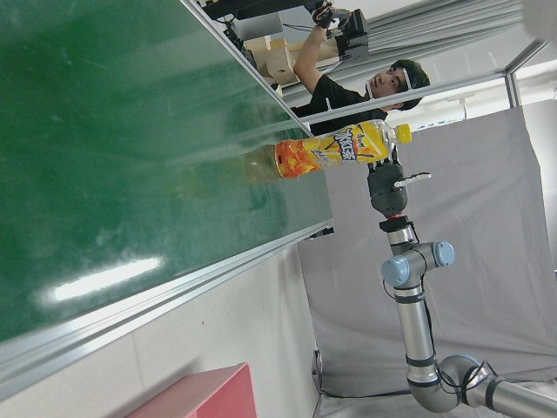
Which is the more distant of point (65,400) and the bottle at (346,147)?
The bottle at (346,147)

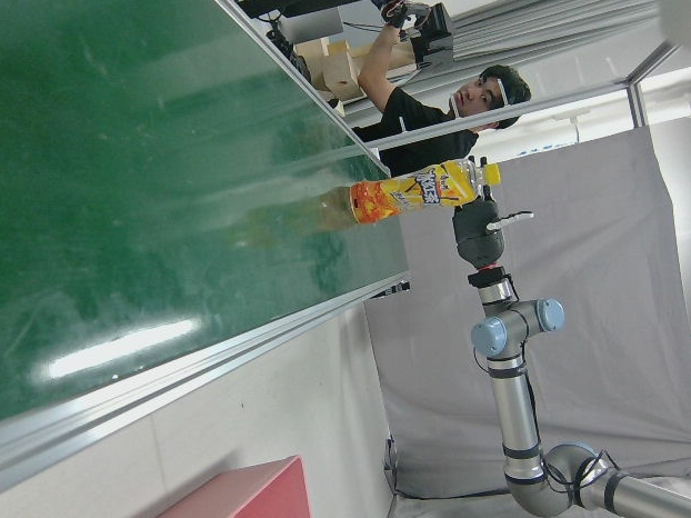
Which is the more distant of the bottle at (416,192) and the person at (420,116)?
The person

